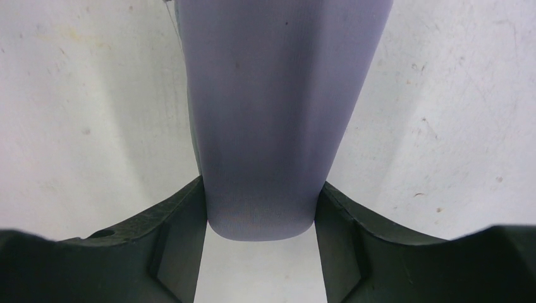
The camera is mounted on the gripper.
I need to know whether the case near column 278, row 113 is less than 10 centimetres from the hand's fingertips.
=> Yes
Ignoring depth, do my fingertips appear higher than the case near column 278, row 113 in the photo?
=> No
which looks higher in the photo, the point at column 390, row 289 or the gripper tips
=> The gripper tips
